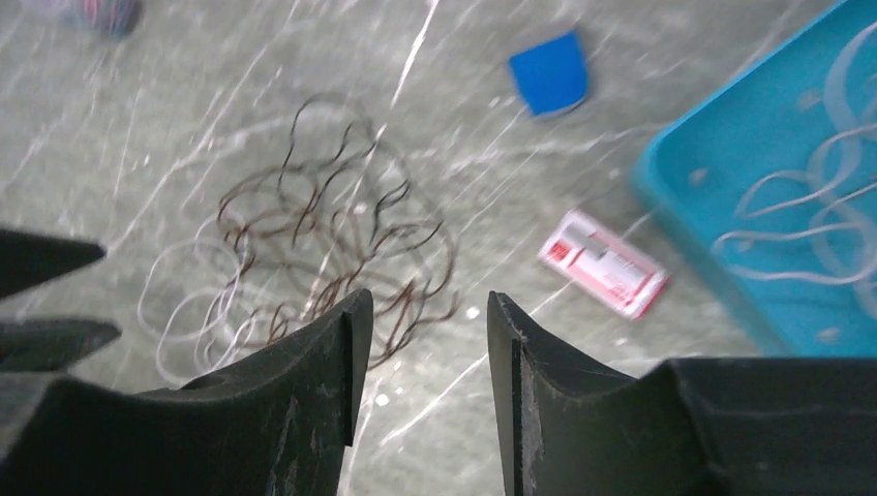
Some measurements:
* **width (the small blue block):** 42 millimetres.
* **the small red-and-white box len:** 71 millimetres.
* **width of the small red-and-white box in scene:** 37 millimetres.
